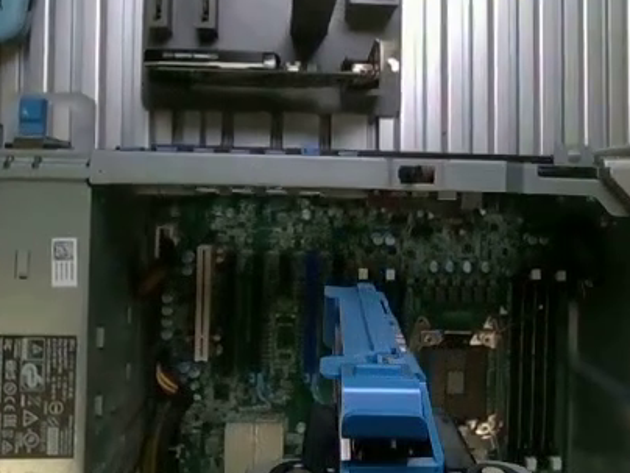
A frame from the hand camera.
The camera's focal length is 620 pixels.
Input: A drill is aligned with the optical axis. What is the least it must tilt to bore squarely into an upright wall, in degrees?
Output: 85°
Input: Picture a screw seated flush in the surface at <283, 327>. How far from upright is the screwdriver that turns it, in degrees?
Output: 4°
